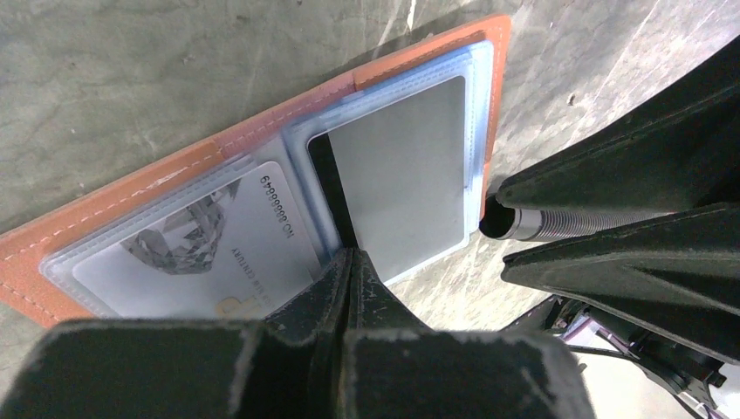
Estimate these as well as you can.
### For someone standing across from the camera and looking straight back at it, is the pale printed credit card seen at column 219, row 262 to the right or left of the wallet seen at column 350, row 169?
Right

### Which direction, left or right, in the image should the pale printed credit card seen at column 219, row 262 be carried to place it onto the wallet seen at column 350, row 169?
Right

